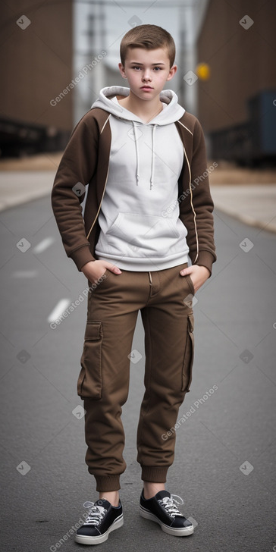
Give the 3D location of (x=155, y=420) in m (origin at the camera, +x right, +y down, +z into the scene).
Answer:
(0.07, 0.53, 3.25)

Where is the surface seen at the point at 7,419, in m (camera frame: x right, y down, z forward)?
(-0.68, 0.75, 4.61)

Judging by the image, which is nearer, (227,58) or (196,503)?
(196,503)

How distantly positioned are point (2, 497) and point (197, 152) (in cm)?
155

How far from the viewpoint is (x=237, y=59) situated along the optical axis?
105 feet

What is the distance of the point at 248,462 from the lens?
3953 millimetres

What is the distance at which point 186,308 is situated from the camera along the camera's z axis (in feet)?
10.5

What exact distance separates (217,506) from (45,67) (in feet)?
115

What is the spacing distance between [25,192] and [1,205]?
4.43 m

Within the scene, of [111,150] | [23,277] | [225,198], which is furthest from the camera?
[225,198]

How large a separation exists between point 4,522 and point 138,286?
1001 mm

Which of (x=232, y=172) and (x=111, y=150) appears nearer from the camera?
(x=111, y=150)

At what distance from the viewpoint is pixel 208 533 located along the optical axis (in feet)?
10.3

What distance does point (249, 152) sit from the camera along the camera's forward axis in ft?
101

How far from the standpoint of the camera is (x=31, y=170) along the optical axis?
129 ft

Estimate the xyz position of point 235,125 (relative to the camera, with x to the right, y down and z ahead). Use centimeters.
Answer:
(364, -562, 3306)

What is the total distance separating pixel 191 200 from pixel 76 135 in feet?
1.65

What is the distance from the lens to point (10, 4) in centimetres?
3213

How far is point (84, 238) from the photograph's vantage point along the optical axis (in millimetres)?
3078

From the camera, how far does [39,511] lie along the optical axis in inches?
132

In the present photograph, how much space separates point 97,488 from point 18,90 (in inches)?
1235

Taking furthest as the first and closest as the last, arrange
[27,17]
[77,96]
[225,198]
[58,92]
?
[77,96] → [58,92] → [27,17] → [225,198]

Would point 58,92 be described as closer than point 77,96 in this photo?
Yes
